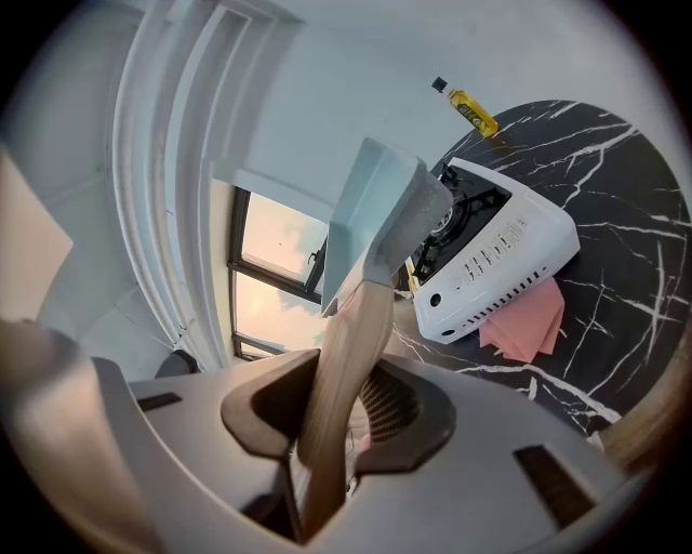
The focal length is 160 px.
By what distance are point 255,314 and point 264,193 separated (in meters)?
1.84

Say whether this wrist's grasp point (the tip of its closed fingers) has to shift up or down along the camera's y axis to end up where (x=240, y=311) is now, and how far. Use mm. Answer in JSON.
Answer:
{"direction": "down", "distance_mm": 506}

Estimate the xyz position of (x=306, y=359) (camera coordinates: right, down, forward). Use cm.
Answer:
(-2.2, 5.2, 8.9)

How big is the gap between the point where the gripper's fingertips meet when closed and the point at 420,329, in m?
0.21

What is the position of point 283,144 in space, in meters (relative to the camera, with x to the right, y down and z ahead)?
(-0.335, -0.717, 0.744)

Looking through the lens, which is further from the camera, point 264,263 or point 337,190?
point 264,263

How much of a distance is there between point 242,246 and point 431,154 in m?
1.73

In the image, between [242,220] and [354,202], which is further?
[242,220]

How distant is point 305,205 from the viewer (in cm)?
93.0

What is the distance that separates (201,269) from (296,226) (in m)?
1.03

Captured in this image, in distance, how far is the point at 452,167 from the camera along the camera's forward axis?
1.000 ft

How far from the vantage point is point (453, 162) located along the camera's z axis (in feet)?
1.00

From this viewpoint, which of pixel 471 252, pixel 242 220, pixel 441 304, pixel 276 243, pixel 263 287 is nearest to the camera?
pixel 471 252

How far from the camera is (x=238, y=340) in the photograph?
2.55 metres

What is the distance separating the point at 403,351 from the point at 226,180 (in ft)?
4.20

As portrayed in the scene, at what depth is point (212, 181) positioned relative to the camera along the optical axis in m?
0.82

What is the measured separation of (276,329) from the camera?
7.649 feet

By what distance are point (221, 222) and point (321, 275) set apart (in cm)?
104.5

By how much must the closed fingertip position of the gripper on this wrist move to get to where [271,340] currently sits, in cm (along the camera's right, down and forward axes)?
(-122.5, 110.1, 244.9)

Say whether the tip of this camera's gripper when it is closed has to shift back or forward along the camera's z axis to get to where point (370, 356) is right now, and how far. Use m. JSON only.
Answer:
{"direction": "back", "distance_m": 0.027}

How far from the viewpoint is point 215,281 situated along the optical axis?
1.41 metres

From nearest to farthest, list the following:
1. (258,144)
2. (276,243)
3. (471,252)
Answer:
(471,252) → (258,144) → (276,243)

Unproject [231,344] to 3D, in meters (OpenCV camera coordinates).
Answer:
(-2.136, 1.368, 2.620)

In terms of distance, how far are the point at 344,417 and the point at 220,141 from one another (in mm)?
1344

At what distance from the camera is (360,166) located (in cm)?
20.1

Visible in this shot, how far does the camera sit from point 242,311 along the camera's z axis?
213.2 centimetres

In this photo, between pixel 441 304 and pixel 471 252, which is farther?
pixel 441 304
